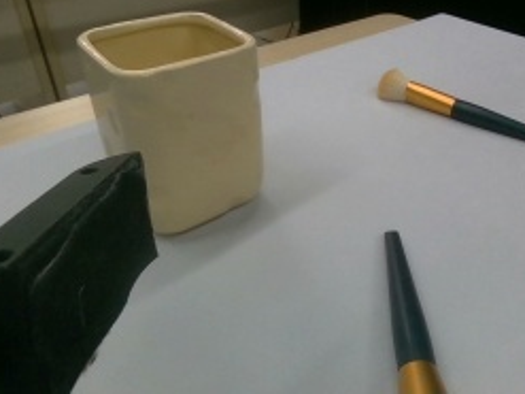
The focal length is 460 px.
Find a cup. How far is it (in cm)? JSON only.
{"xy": [181, 124], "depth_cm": 24.0}
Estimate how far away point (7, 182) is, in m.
0.32
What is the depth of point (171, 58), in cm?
30.2
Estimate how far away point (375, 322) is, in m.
0.23
